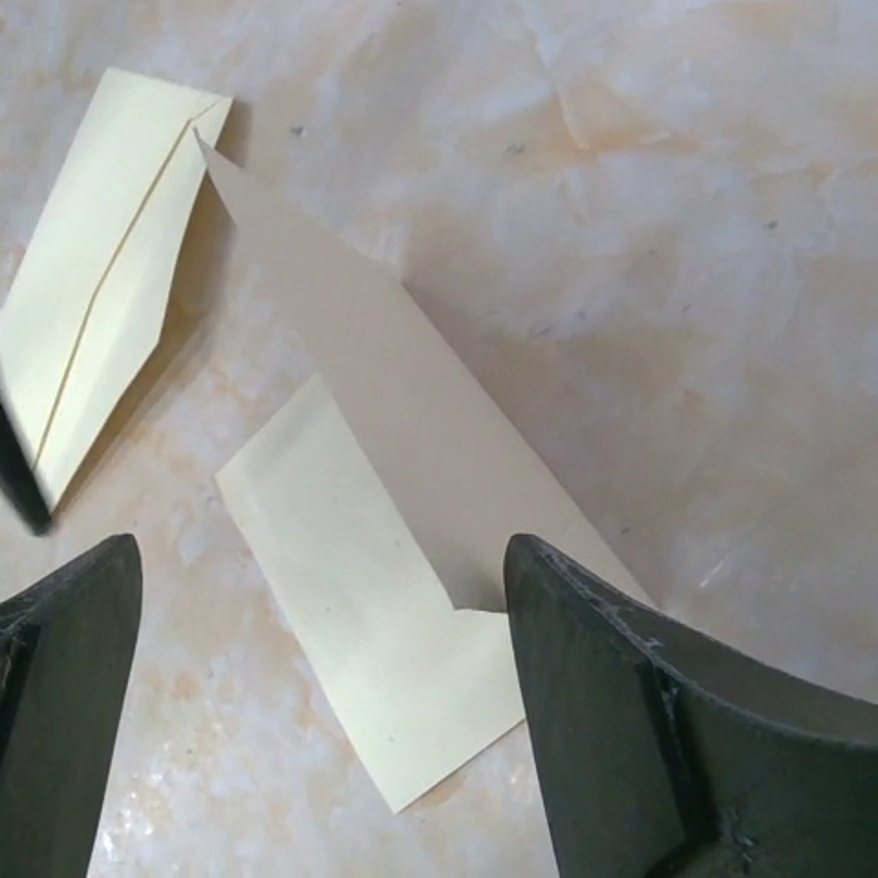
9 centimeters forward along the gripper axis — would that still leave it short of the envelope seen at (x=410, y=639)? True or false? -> false
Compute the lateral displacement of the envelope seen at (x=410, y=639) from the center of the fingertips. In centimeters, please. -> 2.5 centimeters to the right
